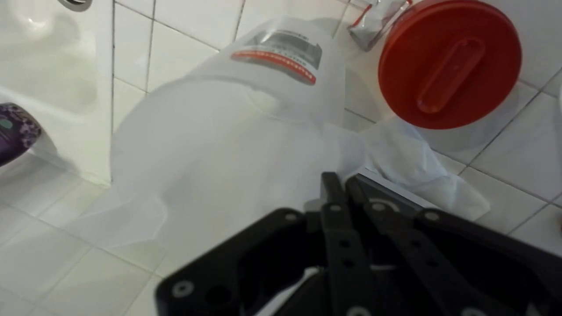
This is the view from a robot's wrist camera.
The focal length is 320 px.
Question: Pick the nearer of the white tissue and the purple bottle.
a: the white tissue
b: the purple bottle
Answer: a

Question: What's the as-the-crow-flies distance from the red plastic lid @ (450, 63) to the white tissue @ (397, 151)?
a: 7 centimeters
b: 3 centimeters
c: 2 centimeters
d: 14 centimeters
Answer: d

